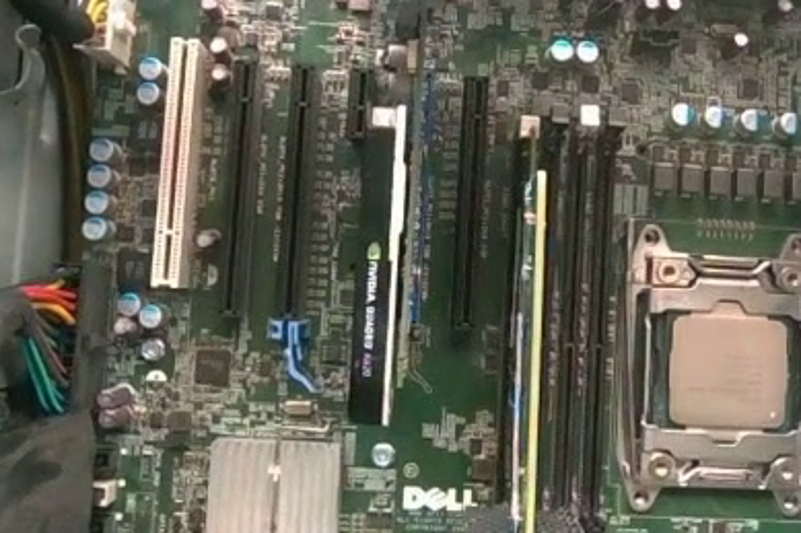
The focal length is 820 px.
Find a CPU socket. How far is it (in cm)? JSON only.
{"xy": [721, 387], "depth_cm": 29.1}
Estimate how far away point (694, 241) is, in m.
0.30
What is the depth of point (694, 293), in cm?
29.4
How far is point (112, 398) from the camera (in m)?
0.27
